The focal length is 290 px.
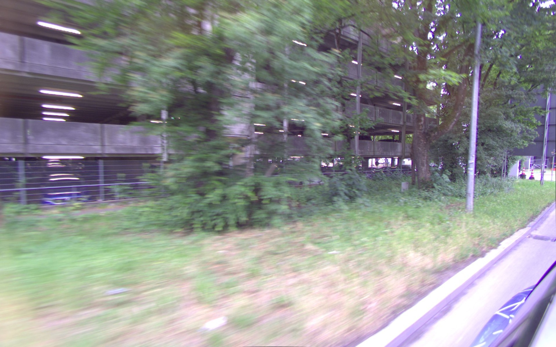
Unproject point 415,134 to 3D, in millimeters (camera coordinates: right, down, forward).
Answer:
(6219, -1496, 12677)

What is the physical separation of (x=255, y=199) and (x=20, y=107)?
72.4 feet

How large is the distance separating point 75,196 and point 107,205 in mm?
1228

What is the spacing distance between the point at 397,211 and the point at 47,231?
9.10 m

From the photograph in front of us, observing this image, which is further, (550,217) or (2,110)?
(2,110)

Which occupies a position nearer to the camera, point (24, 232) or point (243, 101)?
point (243, 101)

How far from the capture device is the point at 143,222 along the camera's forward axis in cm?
859

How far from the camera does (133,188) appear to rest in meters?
6.47

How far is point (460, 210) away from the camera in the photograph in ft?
24.7

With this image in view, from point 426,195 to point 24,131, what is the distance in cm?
1518

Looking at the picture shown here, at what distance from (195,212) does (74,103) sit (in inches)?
628

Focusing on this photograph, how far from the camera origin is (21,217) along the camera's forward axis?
8362mm

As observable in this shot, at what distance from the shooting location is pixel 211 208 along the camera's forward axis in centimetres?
596

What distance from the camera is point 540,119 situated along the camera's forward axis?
15533 millimetres

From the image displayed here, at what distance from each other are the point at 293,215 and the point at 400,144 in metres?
21.6

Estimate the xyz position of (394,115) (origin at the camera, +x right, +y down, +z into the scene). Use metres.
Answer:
(10.93, -4.78, 26.08)

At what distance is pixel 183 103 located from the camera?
6021 mm

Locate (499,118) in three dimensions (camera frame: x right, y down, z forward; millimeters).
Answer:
(10314, -2279, 13180)

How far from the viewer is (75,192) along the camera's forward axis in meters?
11.5

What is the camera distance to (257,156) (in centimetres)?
676

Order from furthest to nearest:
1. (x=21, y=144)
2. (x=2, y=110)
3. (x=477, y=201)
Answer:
1. (x=2, y=110)
2. (x=21, y=144)
3. (x=477, y=201)

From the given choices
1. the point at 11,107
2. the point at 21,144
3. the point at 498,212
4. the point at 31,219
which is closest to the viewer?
the point at 498,212
